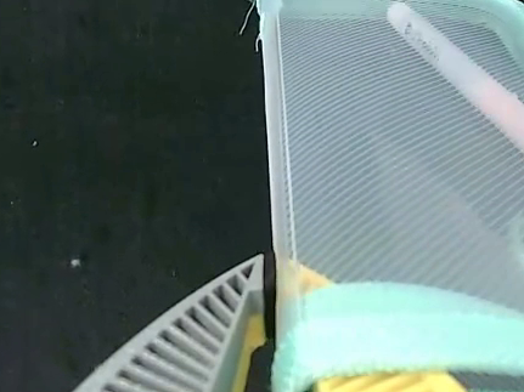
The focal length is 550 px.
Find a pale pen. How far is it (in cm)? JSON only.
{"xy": [506, 120], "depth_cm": 20.4}
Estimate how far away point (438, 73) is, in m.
0.219
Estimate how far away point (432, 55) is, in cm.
22.3
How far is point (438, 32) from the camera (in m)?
0.227
